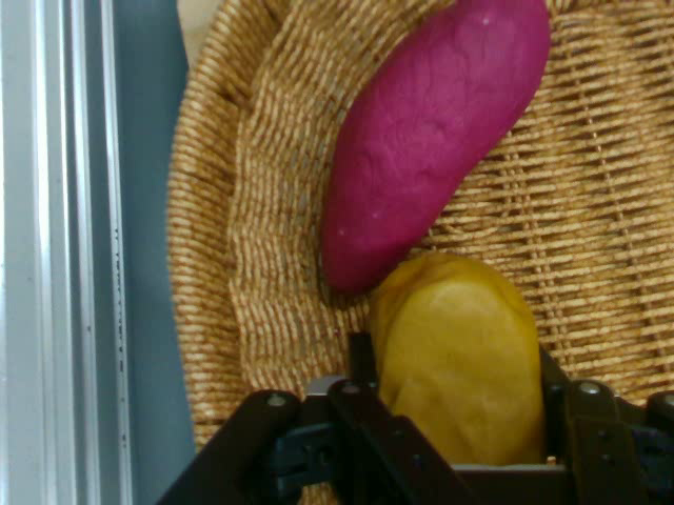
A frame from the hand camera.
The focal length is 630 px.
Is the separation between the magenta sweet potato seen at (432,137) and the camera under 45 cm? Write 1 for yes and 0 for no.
1

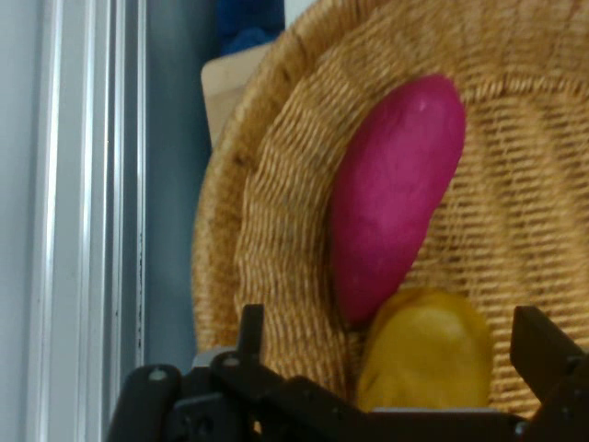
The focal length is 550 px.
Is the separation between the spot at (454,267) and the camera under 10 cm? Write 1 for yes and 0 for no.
0

